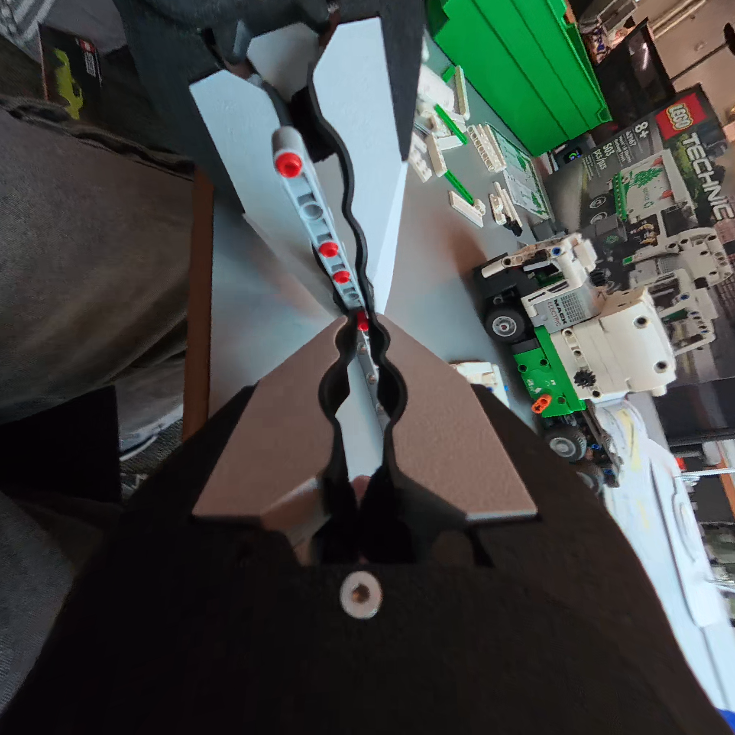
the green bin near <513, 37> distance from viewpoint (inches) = 14.8
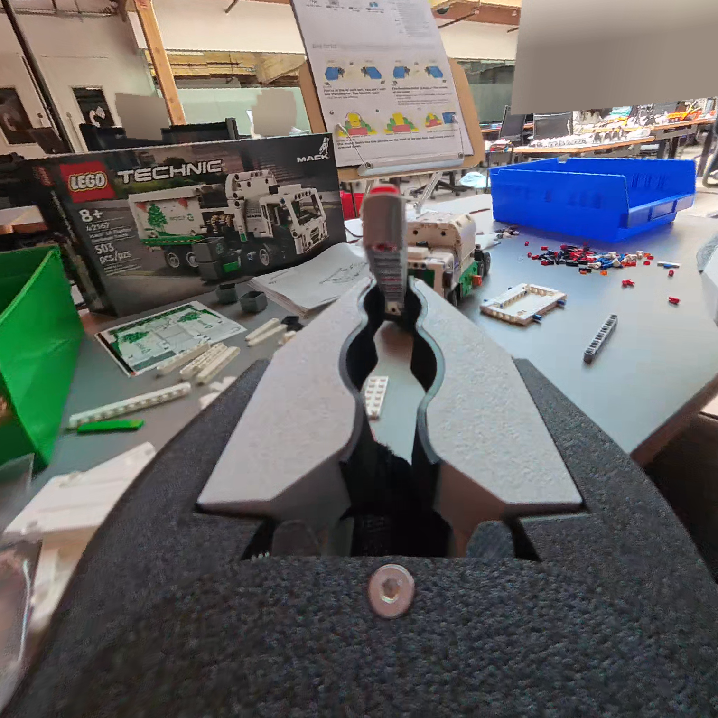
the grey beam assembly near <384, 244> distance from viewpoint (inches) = 3.0
